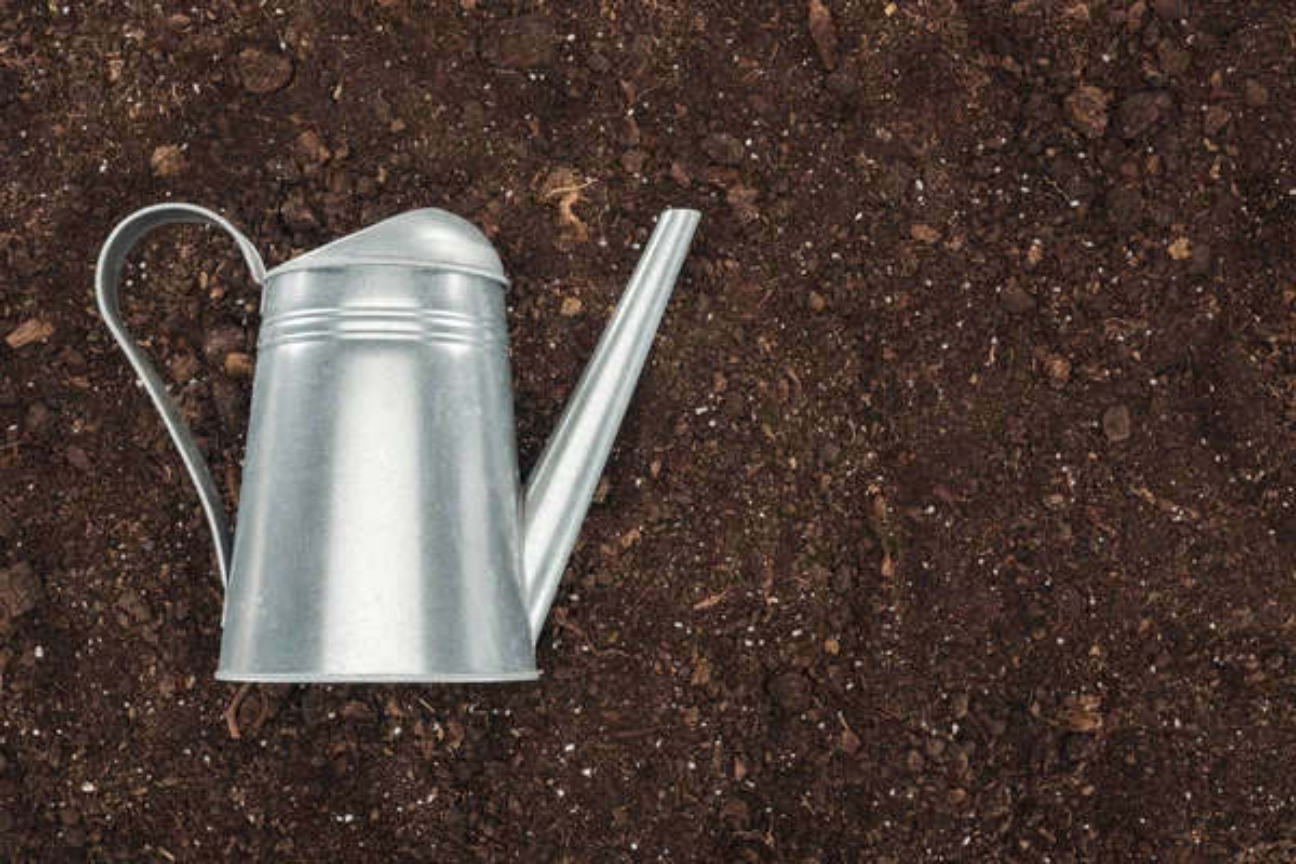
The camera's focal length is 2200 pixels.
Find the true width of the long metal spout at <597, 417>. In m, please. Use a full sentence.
Edge to edge, the long metal spout at <597, 417> spans 0.028 meters.
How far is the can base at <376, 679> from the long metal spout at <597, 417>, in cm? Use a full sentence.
Taking depth into account, the can base at <376, 679> and the long metal spout at <597, 417> are 17.9 centimeters apart.
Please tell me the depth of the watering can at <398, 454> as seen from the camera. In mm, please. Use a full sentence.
The distance from the camera to the watering can at <398, 454> is 1089 millimeters.
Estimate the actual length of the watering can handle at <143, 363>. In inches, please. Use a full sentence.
The maximum extent of the watering can handle at <143, 363> is roughly 7.7 inches.
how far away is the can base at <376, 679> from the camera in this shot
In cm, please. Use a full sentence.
The range from the camera to the can base at <376, 679> is 108.6 centimeters.
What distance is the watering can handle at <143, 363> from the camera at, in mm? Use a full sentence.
In this image, the depth of the watering can handle at <143, 363> is roughly 1122 millimeters.
